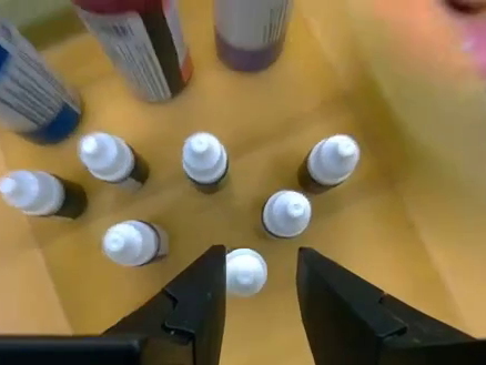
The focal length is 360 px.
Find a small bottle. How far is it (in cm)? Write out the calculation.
Position in the image: (46, 195)
Opposite edges: (40, 216), (44, 172)
Span in the image = √((44 − 40)² + (216 − 172)²) = 44 px
Actual span ≈ 1.7 cm
Depth = focal length × actual span ÷ span in the image = 360 × 1.7 ÷ 44 = 13.9 cm
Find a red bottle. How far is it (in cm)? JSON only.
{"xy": [134, 26], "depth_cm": 11.6}
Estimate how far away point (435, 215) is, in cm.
16.7
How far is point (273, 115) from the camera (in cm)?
17.6
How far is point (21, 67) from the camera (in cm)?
12.5
